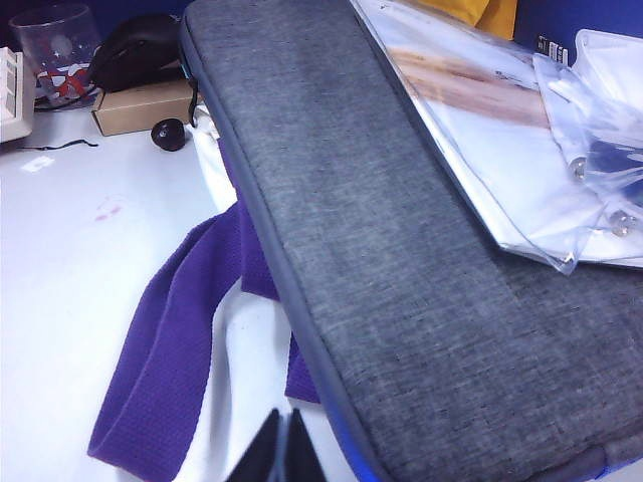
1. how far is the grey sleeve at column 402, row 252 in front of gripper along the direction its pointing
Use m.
0.092 m ahead.
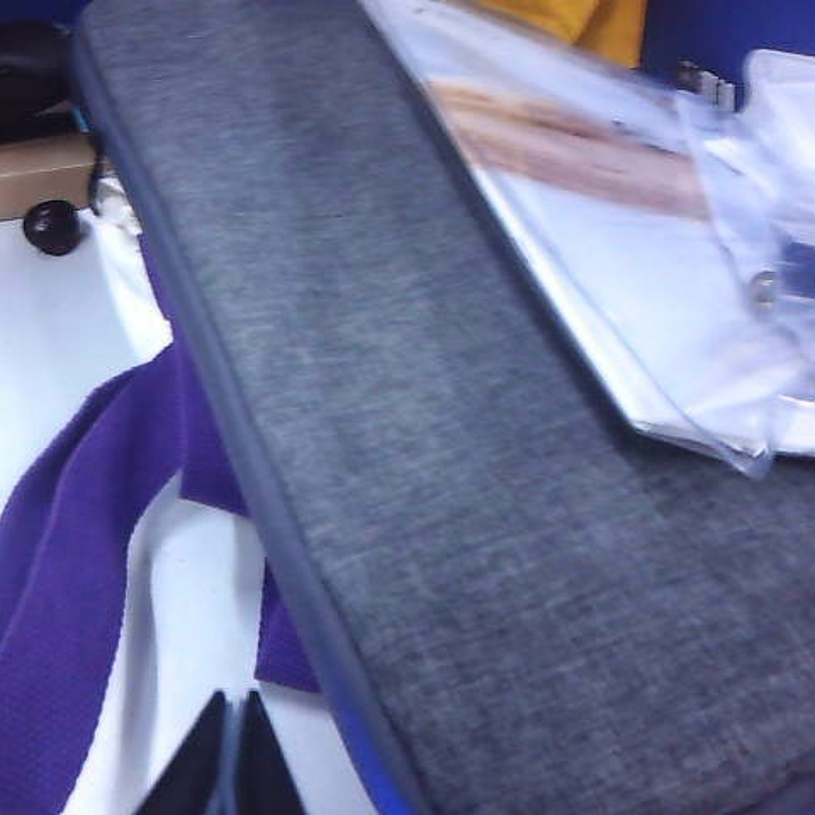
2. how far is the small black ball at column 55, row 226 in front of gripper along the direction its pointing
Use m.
0.336 m ahead.
